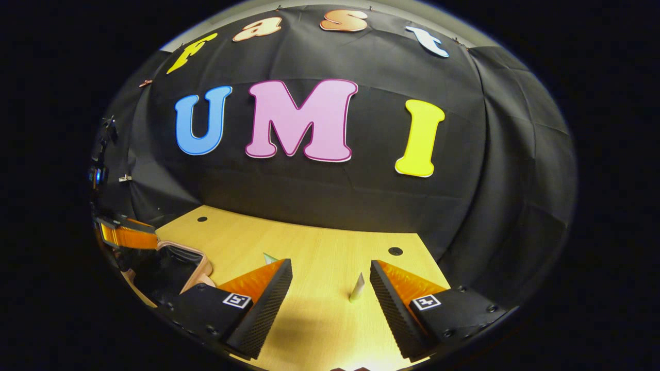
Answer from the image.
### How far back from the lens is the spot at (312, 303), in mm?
About 316mm

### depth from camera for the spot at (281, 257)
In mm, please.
About 487mm

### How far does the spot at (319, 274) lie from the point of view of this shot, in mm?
About 431mm

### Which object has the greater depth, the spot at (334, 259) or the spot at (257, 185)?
The spot at (257, 185)

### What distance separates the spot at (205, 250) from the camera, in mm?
About 424mm

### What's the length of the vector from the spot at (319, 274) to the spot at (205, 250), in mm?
About 413mm

